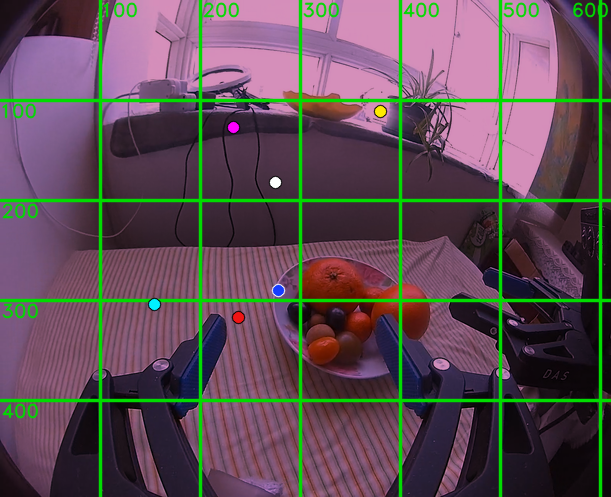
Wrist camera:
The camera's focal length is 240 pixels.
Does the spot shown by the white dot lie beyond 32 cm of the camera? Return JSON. {"result": true}
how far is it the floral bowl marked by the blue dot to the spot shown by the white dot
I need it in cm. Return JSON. {"result_cm": 29.5}
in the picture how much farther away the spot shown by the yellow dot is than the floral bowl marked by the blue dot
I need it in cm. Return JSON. {"result_cm": 82.4}
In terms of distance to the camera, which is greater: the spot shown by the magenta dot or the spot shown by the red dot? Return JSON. {"result": "spot shown by the magenta dot"}
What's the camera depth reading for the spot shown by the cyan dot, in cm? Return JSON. {"result_cm": 24.9}
